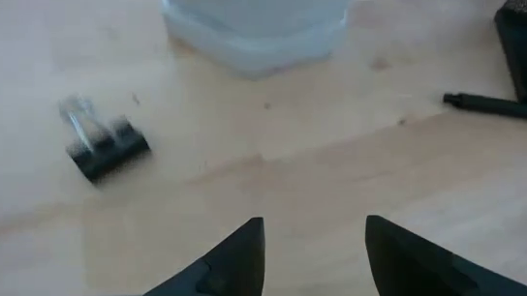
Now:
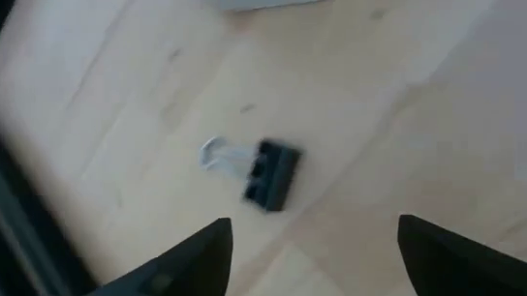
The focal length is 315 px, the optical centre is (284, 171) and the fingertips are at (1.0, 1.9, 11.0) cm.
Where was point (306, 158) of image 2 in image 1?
[152, 158]
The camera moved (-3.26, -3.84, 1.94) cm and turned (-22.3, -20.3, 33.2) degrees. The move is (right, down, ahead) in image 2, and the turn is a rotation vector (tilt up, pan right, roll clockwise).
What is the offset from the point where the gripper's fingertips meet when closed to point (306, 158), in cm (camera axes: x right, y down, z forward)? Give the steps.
Same point in image 1: (152, 158)
Lens distortion: small
With the camera's turn undone = (152, 158) rotated by (22.3, 20.3, -33.2) degrees = (242, 83)
Disparity in y = 83 − 158 = -75 px
Pixels from centre = 83 − 171 = -88 px
Depth = (focal length × move down − pixels from centre × move ahead) / disparity = (315 × (-3.84) − (-88) × 1.94) / (-75) = (-1209.6 − (-170.72)) / (-75) = -1038.88 / (-75) = 13.9 cm
Right of the camera = (x − centre x) × depth / focal length = (306 − 284) × 13.9 / 315 = 1.0 cm
Down from the camera = (y − centre y) × depth / focal length = (158 − 171) × 13.9 / 315 = -0.6 cm
Offset = (right, down, depth) − fingertips = (1.0, -0.6, 13.9) − (1.0, 1.9, 11.0) = (0.0, -2.5, 2.9) cm
Would the fingertips close on that exact spot? no
